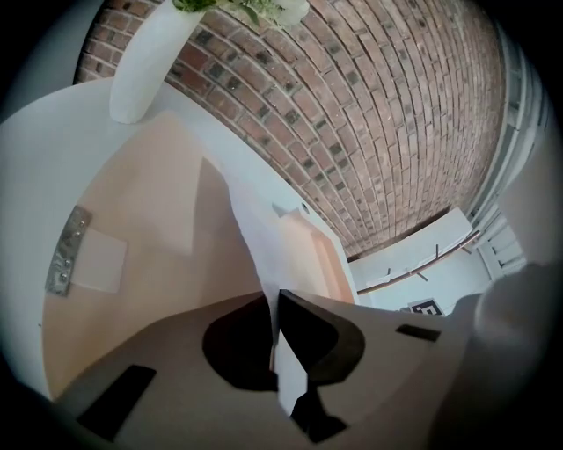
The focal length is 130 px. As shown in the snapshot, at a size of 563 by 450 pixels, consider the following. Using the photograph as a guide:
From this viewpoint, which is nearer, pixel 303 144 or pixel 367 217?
pixel 303 144

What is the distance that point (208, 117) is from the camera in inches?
11.99

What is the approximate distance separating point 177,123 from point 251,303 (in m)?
0.35

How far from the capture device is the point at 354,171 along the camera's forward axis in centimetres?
52.4

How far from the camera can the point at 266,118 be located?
0.36m

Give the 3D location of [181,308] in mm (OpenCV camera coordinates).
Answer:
(-90, 78, 96)

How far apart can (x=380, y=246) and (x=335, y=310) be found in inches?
57.50

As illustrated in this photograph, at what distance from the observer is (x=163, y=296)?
8.9cm

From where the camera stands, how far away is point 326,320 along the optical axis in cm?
5.9

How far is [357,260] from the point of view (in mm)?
1209

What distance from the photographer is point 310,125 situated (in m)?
0.38

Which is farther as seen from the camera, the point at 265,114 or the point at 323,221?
the point at 323,221

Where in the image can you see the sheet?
(256, 236)

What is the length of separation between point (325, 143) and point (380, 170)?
0.33 meters

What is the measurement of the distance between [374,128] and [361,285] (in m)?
1.27

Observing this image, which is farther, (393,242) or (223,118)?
(393,242)

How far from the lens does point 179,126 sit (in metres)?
0.20

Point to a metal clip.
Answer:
[69, 251]

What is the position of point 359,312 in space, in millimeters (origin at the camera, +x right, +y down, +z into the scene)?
(46, 50, 61)
